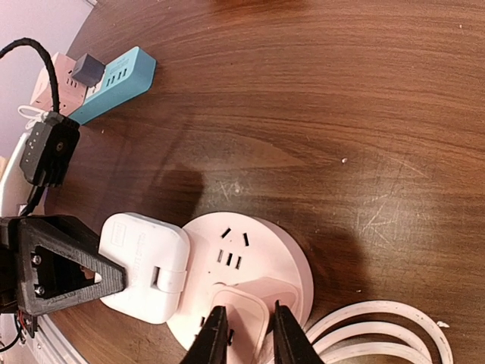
Suppose a half-photo thumbnail must exclude the white plug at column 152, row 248. Which half, left or right, should it show?
Options: right | left
right
If pixel size alone were used to judge real size, would that method underestimate or overestimate the teal power strip relative to the white plug?
Options: underestimate | overestimate
underestimate
First claim: the white plug is closer to the camera than the teal power strip. Second claim: the teal power strip is closer to the camera than the white plug. Which should be accepted, the first claim or the second claim?
Options: the second claim | the first claim
the first claim
If y coordinates were measured upward from the bottom edge of the photo, which of the white plug or the teal power strip would have the larger y?
Options: the teal power strip | the white plug
the teal power strip
